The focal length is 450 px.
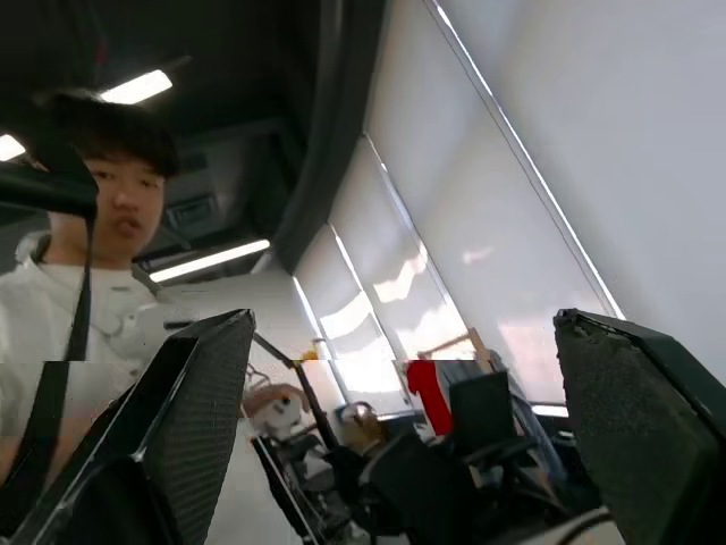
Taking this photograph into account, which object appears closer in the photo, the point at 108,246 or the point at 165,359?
the point at 165,359

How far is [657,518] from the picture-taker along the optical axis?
7.0cm

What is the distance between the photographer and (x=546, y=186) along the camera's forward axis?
5.249 ft

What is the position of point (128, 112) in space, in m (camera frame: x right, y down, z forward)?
(-0.377, -0.264, 0.734)

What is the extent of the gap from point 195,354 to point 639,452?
7.5cm

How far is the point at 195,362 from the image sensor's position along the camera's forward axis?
0.245 feet

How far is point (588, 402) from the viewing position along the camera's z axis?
88mm

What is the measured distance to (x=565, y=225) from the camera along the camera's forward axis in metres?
1.573

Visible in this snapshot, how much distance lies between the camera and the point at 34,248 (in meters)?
0.757

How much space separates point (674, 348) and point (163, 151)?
31.89 inches

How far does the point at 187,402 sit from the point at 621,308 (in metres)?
1.663

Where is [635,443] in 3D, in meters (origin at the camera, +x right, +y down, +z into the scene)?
(0.046, 0.028, 0.073)

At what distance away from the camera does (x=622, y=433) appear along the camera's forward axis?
0.252ft

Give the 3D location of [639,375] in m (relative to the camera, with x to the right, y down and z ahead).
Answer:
(0.046, 0.017, 0.072)

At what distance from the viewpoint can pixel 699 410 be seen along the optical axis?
63mm

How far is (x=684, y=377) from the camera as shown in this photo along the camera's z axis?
0.067 metres

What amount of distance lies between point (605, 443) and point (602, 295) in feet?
5.335

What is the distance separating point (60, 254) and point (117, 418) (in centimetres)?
81.6
